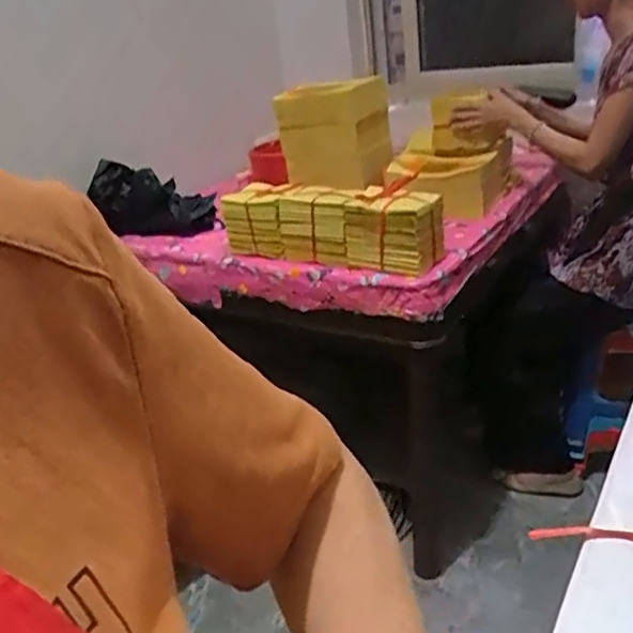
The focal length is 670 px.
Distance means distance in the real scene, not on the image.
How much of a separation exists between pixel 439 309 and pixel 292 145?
0.637 meters

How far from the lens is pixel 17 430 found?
0.613 ft

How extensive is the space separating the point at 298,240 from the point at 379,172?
278 millimetres

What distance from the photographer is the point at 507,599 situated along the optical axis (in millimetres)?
1646

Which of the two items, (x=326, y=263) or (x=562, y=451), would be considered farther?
(x=562, y=451)

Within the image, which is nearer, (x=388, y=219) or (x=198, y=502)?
(x=198, y=502)

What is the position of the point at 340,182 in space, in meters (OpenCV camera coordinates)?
(0.060, -0.337, 1.679)

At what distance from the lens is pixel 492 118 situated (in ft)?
5.527

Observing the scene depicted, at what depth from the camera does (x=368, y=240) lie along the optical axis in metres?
1.377

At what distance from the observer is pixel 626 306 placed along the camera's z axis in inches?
63.43

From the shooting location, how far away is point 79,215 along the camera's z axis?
22.8 cm

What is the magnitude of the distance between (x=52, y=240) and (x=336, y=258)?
4.073 feet

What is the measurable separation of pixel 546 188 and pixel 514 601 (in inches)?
45.81

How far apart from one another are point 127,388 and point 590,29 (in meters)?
1.951

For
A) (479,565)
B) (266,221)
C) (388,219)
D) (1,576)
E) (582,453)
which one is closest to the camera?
(1,576)

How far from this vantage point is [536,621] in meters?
1.576

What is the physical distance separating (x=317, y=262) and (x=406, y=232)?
0.232 m

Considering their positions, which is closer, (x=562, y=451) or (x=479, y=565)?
(x=479, y=565)

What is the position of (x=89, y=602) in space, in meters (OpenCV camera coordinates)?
(-0.062, 0.078, 0.183)

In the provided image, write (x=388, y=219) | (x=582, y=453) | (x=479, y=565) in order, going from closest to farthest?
(x=388, y=219), (x=479, y=565), (x=582, y=453)

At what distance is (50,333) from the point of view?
20.4 centimetres

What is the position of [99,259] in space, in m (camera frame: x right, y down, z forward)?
(-0.073, -0.019, 0.224)

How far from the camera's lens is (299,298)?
1501 mm
